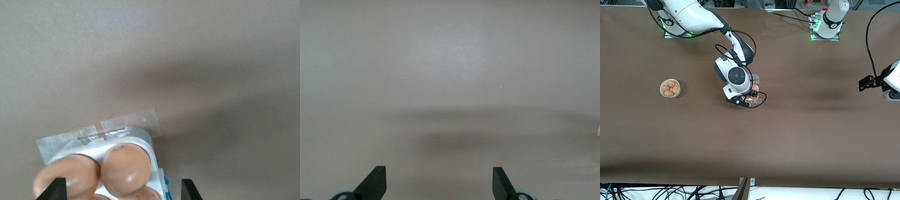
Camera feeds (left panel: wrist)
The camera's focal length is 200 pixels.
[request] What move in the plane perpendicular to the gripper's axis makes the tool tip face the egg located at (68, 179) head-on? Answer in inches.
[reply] 1.6 left, then 0.4 up
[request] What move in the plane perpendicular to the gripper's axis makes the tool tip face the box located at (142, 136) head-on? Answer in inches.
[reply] 0.6 right, then 1.3 up
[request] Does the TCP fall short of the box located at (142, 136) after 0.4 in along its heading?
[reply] yes
